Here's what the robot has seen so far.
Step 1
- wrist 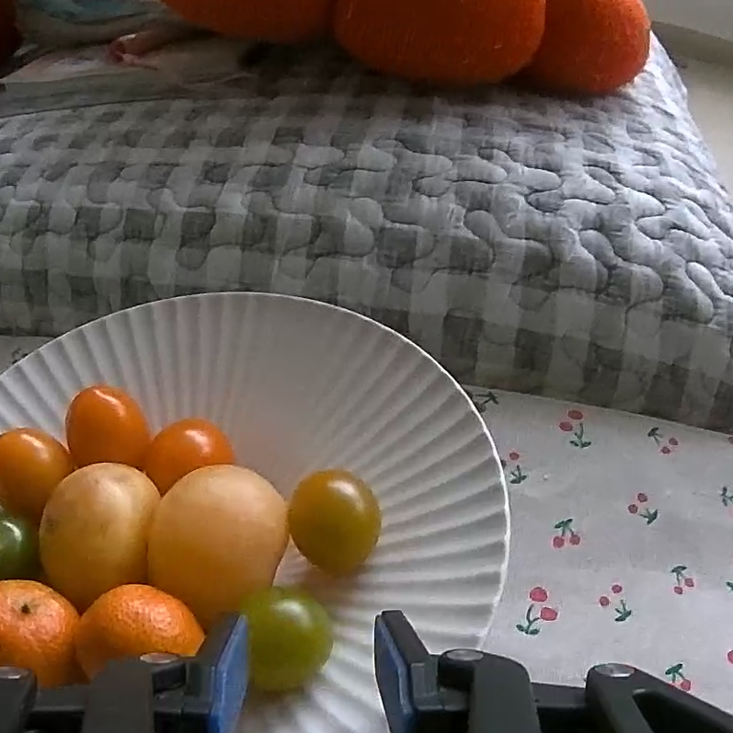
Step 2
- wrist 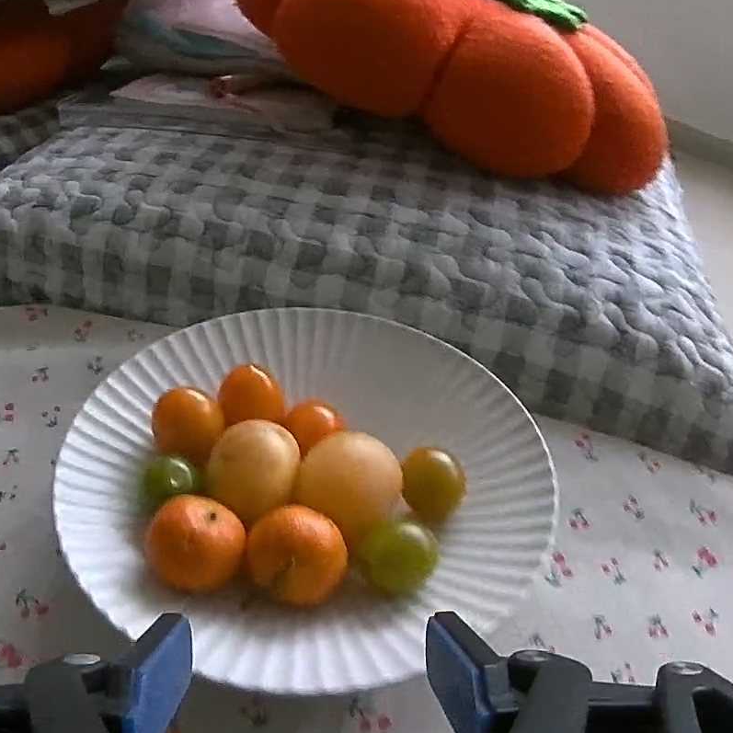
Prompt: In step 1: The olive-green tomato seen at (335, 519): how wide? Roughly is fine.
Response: Probably around 3 centimeters.

